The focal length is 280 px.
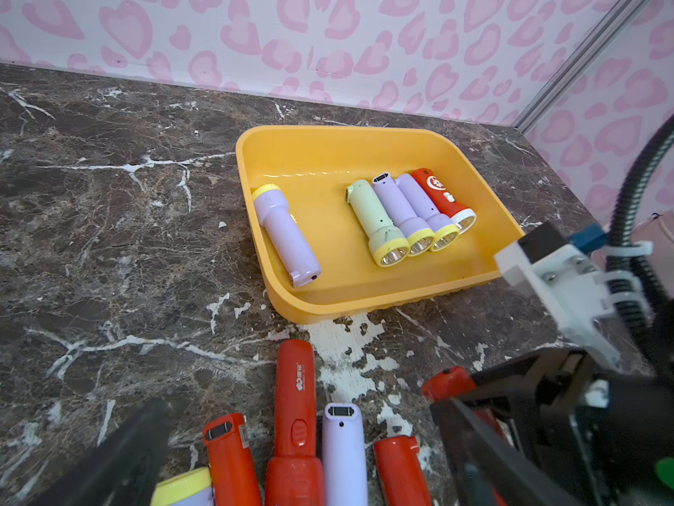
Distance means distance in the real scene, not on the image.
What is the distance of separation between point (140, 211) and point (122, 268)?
75 mm

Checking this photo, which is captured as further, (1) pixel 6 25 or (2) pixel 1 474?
(1) pixel 6 25

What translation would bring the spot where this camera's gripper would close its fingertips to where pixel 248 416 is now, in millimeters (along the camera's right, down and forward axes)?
(-69, 88, 153)

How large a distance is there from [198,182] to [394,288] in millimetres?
291

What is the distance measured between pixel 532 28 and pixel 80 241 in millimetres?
852

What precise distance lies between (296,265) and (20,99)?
0.444 metres

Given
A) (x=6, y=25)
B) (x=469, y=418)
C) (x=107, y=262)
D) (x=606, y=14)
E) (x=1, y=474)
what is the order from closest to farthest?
(x=469, y=418) < (x=1, y=474) < (x=107, y=262) < (x=6, y=25) < (x=606, y=14)

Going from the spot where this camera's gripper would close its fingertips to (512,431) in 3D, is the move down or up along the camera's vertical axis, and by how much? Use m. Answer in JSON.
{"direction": "down", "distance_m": 0.050}

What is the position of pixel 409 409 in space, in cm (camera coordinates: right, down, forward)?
(7.2, 15.0, 30.3)

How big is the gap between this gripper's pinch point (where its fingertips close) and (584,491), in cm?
15.4

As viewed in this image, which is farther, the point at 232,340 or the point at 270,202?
the point at 270,202

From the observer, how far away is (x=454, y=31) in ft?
1.891

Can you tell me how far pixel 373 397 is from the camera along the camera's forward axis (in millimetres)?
297

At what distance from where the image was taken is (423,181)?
472 mm

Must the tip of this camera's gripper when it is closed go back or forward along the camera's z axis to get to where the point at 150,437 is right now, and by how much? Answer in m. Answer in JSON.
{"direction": "back", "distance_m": 0.017}

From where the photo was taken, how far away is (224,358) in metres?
0.266

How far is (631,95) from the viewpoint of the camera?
0.639 meters

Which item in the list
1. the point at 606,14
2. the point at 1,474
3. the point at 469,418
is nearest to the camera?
the point at 469,418

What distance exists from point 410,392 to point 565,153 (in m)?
0.723

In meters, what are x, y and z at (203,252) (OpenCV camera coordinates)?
(-0.157, 0.000, 0.315)

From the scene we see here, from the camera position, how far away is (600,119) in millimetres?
681

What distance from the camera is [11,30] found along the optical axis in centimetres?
36.6

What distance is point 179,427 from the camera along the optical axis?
22.6cm

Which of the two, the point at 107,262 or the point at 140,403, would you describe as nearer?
the point at 140,403

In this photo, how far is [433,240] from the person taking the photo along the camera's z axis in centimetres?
39.8

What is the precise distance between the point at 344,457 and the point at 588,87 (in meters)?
0.871

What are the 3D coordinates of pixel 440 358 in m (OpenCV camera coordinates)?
(0.118, 0.114, 0.349)
